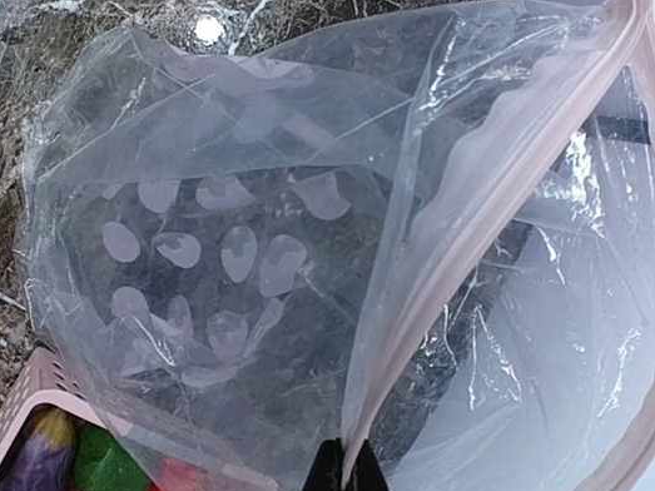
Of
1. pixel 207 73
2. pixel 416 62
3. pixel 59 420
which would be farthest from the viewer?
pixel 416 62

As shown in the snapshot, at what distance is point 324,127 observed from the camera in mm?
312

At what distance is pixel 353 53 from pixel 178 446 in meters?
0.34

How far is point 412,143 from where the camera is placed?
0.30 m

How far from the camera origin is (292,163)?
0.983 feet

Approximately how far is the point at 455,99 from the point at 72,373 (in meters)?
0.35

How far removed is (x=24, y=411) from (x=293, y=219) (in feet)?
0.70

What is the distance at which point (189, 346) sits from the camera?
0.28 meters

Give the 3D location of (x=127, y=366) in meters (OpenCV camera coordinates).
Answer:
(-0.136, 0.082, 0.263)

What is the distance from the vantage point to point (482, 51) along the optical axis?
1.092ft

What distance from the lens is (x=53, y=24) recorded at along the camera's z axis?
0.690ft

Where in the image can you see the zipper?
(456,229)

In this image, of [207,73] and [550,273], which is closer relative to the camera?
[550,273]

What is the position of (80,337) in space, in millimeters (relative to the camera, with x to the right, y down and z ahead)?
(-168, 63, 255)

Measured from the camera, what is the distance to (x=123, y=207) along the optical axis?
0.26m

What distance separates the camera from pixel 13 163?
0.721ft

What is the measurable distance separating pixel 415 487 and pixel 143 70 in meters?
0.31

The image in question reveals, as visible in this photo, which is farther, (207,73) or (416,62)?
(416,62)
